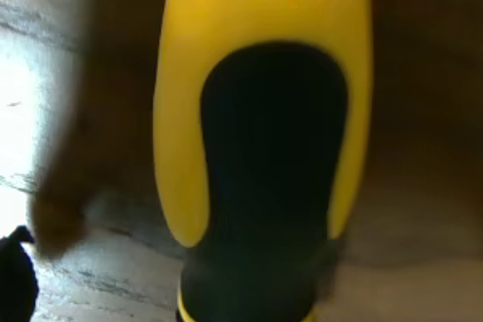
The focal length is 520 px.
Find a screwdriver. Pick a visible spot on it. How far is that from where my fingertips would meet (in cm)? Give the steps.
Where the fingertips would meet: at (277, 281), depth ≈ 9.5 cm
Screwdriver: at (268, 45), depth ≈ 6.2 cm
Ahead = object depth - fingertip depth = 6.2 - 9.5 = -3.3 cm
Right of the fingertips ≈ -0.1 cm
Down from the fingertips ≈ -4.0 cm
Straight-line distance = √(ahead² + right² + down²) = √((-3.3)² + (-0.1)² + (-4.0)²) = 5.2 cm
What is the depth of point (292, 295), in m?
0.080
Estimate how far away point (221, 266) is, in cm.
7.6
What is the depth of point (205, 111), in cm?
6.5
